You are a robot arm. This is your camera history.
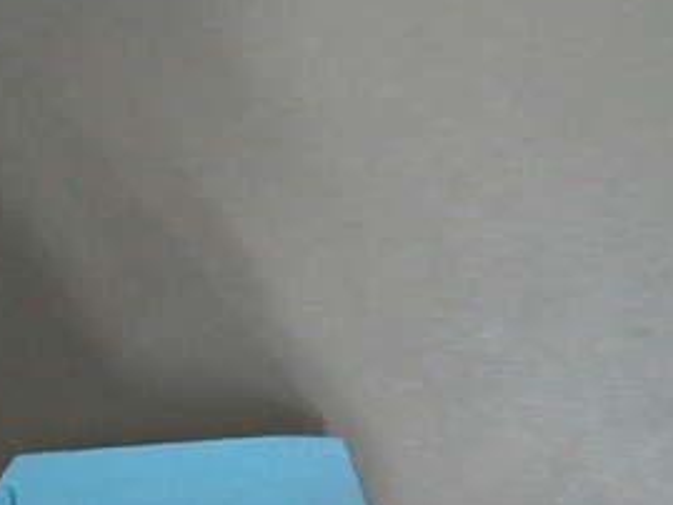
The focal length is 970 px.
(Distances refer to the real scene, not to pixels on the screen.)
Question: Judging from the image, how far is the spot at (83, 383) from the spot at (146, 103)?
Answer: 52 mm

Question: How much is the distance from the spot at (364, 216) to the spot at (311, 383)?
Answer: 32 mm

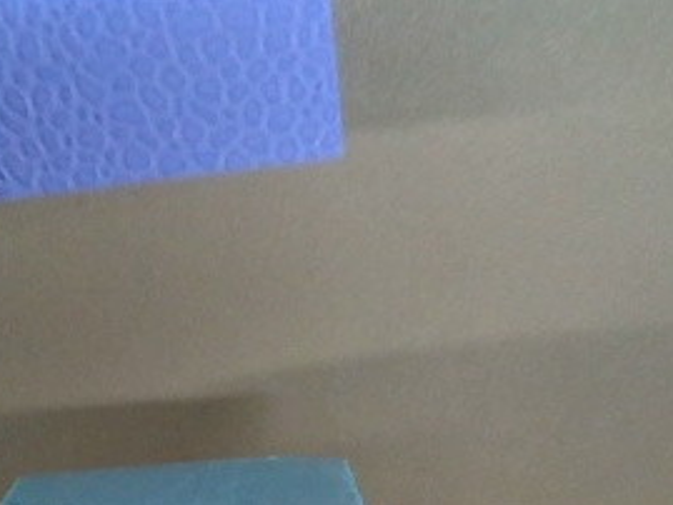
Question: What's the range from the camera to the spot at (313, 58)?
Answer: 139 mm

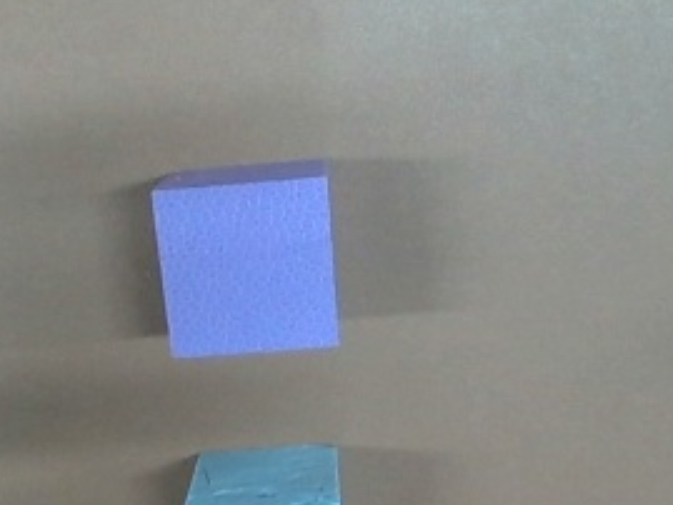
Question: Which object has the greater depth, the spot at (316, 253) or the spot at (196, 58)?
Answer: the spot at (196, 58)

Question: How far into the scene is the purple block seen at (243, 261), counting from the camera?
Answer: 332 mm

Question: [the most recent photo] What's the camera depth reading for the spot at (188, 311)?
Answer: 337 mm

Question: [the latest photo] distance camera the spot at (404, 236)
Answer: 398 mm

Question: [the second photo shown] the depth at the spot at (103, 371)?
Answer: 216 mm

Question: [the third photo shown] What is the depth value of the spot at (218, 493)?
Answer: 374 mm

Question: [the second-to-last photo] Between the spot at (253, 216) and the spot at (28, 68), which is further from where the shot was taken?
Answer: the spot at (253, 216)

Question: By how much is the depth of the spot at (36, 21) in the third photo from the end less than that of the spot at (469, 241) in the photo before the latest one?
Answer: 48 mm

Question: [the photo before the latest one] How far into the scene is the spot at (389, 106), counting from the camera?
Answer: 207 mm

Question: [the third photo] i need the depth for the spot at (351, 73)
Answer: 384 mm

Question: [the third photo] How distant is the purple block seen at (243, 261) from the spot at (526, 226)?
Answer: 125 mm

